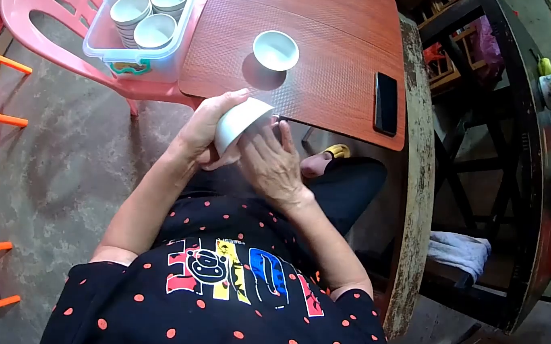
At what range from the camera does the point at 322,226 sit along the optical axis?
0.400 meters

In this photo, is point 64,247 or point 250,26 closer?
point 250,26

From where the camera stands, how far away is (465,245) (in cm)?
64.4

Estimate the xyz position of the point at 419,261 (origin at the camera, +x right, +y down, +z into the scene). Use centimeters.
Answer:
(45.4, 27.7, 64.3)

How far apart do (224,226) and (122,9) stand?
0.547 metres

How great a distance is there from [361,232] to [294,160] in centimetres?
92.0

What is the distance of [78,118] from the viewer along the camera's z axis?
0.853 metres

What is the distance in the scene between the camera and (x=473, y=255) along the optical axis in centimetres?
57.2

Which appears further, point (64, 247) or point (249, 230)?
point (64, 247)

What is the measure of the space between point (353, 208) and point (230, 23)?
1.753ft

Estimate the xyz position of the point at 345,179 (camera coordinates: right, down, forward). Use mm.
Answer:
(169, 18, 580)

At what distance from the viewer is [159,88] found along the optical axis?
0.570 meters

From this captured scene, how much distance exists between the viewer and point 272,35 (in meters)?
0.476

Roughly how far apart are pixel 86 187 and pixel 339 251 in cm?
103.5

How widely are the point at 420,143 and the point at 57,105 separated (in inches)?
59.40

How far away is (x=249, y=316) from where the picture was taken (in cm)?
22.1

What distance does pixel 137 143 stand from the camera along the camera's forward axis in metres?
0.928

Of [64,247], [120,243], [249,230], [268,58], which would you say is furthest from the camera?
[64,247]

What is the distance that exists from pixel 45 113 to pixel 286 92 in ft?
3.887

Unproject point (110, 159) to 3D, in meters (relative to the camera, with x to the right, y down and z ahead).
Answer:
(-0.706, -0.051, 0.897)

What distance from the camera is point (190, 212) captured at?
16.18 inches

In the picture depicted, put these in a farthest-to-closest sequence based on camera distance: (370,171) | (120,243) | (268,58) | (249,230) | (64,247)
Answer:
(64,247), (370,171), (268,58), (249,230), (120,243)
